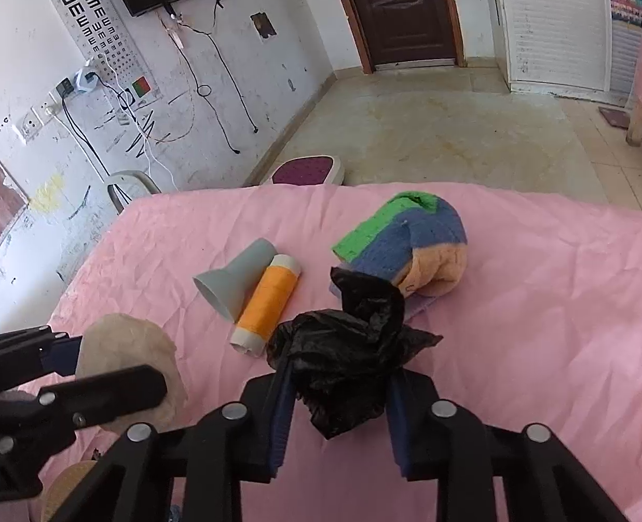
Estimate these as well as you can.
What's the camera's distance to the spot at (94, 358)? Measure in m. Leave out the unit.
0.104
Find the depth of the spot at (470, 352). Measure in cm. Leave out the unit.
12.1
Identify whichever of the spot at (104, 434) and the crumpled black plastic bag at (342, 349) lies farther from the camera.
spot at (104, 434)
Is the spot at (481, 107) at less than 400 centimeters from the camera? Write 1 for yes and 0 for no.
1
